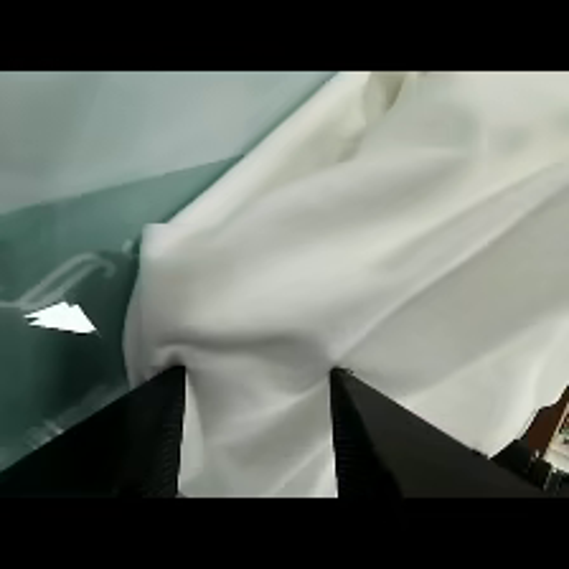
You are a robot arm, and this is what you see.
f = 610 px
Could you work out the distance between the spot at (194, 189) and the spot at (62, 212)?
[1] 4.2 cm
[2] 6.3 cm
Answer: 1
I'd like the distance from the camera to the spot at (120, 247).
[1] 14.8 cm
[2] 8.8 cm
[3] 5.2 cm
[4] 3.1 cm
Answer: 1
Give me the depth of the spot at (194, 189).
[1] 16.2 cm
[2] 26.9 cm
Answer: 1
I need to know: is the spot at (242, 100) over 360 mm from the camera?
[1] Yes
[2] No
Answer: 2
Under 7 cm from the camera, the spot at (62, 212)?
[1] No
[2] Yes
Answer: 1
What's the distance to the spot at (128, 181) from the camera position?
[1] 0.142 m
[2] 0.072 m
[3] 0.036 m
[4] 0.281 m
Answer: 1
